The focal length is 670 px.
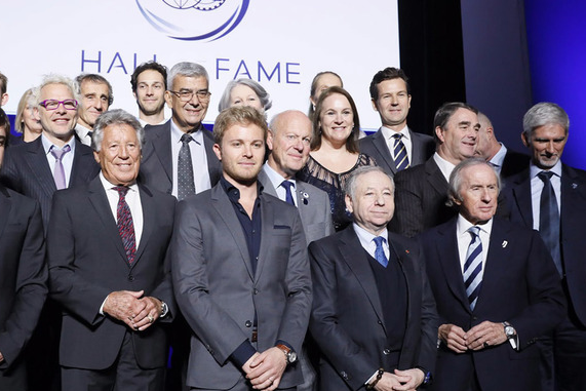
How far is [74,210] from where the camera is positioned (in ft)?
8.92

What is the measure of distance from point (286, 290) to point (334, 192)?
2.76 ft

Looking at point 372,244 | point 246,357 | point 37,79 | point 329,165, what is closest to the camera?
point 246,357

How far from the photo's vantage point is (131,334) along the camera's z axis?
2.64 m

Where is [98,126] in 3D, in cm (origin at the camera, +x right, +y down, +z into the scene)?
(-86, -30, 290)

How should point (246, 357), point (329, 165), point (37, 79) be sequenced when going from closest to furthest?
point (246, 357) → point (329, 165) → point (37, 79)

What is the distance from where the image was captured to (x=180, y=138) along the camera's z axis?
357 cm

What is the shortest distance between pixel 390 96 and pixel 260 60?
133 cm

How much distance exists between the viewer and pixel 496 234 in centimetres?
305

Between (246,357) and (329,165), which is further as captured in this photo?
(329,165)

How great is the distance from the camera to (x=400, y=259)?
2.87 meters

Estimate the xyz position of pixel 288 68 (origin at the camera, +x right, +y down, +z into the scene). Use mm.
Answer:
(-33, -931, 4946)

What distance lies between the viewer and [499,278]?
9.75 feet

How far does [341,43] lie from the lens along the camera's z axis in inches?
200

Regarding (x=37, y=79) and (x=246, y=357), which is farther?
(x=37, y=79)

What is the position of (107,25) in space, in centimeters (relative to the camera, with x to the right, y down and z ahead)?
(-131, -120, 469)

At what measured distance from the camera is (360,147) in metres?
3.81

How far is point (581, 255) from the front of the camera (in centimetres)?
361

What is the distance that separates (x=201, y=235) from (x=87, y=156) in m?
1.08

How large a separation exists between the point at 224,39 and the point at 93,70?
3.16ft

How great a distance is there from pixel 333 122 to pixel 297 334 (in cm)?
134

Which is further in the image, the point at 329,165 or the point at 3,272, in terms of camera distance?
the point at 329,165

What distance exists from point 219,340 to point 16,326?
767 millimetres
